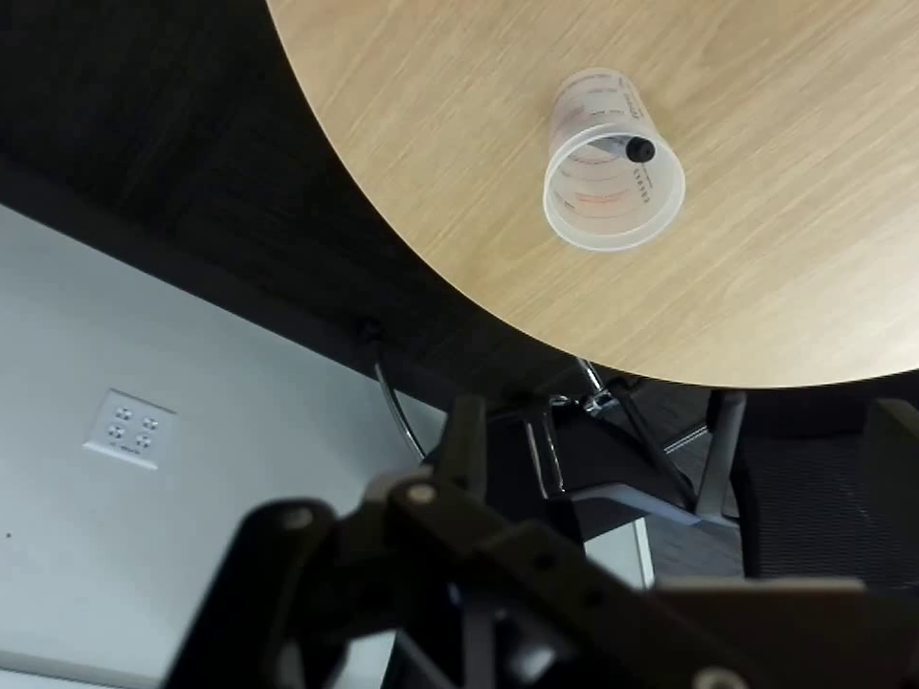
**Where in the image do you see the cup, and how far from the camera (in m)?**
(588, 101), 0.461 meters

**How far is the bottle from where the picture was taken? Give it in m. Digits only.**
not visible

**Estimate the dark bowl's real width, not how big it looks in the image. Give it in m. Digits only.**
no dark bowl visible

